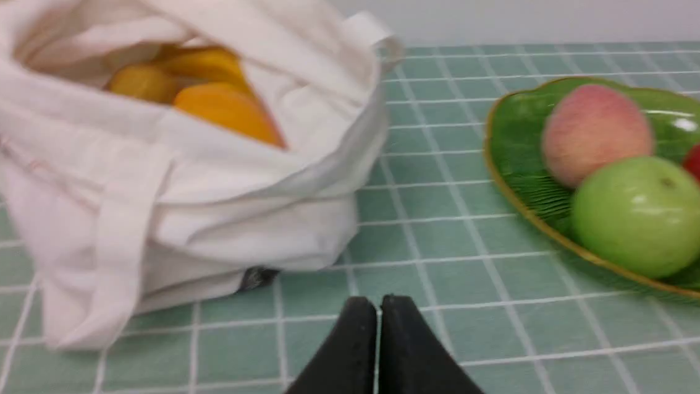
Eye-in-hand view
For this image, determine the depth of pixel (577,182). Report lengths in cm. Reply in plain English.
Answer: In this image, the depth of pixel (577,182) is roughly 41.3 cm.
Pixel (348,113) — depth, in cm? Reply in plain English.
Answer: Pixel (348,113) appears at a camera distance of 31.7 cm.
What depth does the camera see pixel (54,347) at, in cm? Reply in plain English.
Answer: The distance from the camera to pixel (54,347) is 29.1 cm.
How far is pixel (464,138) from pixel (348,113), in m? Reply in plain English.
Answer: The distance of pixel (464,138) from pixel (348,113) is about 0.198 m.
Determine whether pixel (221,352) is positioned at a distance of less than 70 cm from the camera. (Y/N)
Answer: Y
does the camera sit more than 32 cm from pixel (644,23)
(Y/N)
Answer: Y
